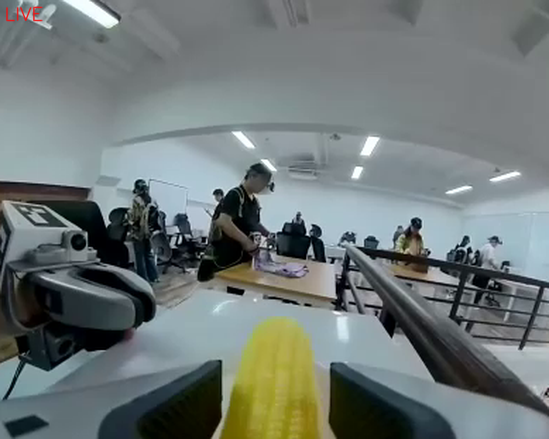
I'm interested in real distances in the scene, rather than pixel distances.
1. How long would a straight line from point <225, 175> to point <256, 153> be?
Around 123 cm.
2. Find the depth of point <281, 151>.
Its depth is about 490 cm.
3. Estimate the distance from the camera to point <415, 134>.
I'd say 178 cm.
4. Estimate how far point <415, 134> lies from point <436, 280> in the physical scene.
They're about 158 cm apart.
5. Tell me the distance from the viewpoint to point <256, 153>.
Point <256, 153> sits about 500 cm away.
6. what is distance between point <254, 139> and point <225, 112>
244 cm
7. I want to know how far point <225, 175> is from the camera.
Approximately 575 cm.
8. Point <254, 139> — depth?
The camera is 462 cm from point <254, 139>.
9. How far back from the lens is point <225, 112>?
Somewhere near 225 cm.
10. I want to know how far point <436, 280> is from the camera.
Its depth is about 201 cm.
